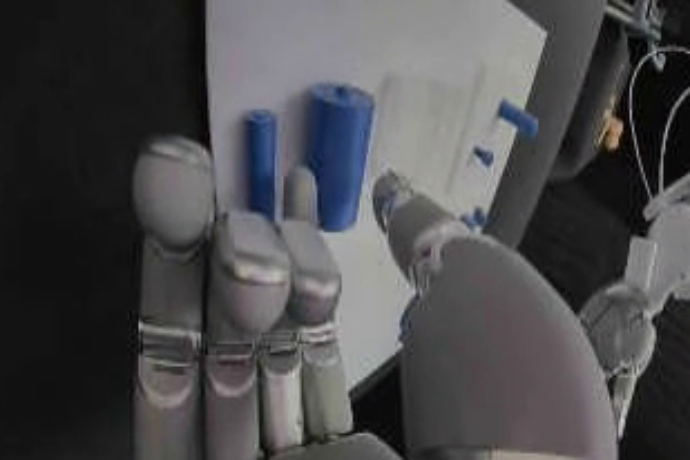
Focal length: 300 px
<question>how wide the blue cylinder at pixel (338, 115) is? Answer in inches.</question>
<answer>~1.1 inches</answer>
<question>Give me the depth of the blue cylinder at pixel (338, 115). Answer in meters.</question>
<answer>~0.129 meters</answer>
